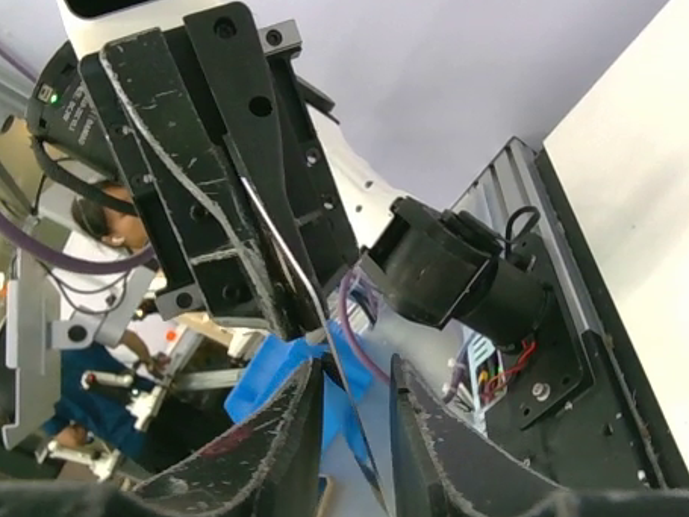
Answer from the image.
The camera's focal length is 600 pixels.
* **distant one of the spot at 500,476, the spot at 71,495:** the spot at 500,476
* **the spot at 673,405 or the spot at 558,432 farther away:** the spot at 558,432
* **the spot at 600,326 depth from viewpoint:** 42cm
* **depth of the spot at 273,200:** 17cm
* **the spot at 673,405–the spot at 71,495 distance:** 36cm
